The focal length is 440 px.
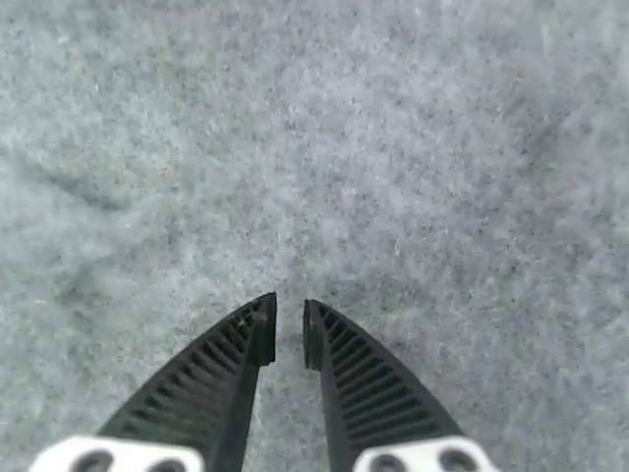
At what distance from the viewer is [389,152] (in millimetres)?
162

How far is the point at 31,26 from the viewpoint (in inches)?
6.43

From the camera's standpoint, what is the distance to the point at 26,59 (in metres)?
0.16

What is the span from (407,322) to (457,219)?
0.135 feet

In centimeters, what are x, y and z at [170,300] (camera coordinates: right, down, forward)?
(-5.2, 2.1, 14.9)

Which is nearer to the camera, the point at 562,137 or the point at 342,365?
the point at 342,365

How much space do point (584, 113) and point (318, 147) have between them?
4.03 inches

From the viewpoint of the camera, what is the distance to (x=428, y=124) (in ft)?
0.54

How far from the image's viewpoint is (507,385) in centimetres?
15.2

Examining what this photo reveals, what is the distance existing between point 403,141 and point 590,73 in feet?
0.26

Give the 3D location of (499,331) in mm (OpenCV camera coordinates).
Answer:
(61, 33, 155)

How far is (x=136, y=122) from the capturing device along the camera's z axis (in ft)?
0.52

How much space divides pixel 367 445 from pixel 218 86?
132 millimetres

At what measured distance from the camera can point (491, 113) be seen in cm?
16.7

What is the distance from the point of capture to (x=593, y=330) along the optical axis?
0.515 feet

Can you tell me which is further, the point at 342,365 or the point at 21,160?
the point at 21,160

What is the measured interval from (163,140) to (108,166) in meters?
0.02

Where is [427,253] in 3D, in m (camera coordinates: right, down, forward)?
(0.037, 0.006, 0.157)

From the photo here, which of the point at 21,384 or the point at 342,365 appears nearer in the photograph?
the point at 342,365

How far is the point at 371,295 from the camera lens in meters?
0.15

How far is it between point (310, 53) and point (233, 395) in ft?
0.41
